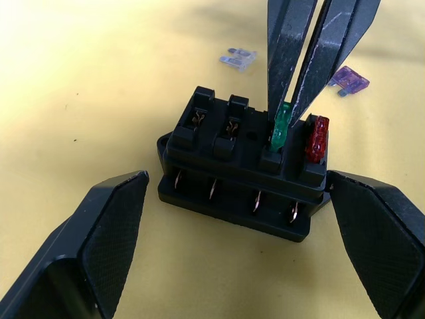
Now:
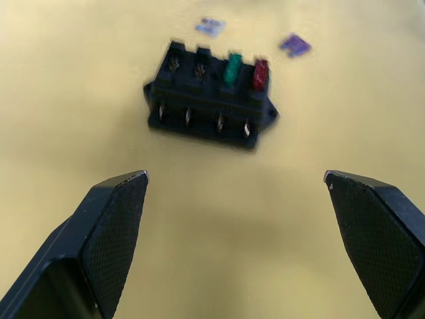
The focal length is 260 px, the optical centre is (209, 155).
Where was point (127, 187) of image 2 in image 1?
on the gripper
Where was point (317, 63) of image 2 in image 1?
[376, 104]
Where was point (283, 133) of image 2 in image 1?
hidden
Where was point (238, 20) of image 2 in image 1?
hidden
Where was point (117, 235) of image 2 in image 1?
on the gripper
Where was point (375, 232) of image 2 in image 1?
on the gripper
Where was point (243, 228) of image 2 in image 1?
out of view
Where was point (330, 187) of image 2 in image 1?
on the gripper
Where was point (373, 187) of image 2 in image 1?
on the gripper
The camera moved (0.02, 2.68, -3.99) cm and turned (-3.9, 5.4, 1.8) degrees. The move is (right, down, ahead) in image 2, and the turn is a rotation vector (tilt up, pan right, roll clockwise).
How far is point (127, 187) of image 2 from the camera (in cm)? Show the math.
Same point in image 1: it moves with the camera, so can't triangulate
Depth ~ 8.2 cm
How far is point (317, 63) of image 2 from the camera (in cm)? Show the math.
Same point in image 1: (376, 104)
Lens distortion: small
With the camera's turn undone = (376, 104) rotated by (3.9, -5.4, -1.8) degrees = (344, 84)
Shift in x = 344 - 317 = 27 px
Pixels from centre = 344 - 209 = 135 px
Depth = (focal length * move right - pixels from centre * move ahead) / shift = (260 * 0.02 - 135 * (-3.99)) / 27 = (5.2 - (-538.65)) / 27 = 543.85 / 27 = 20.1 cm
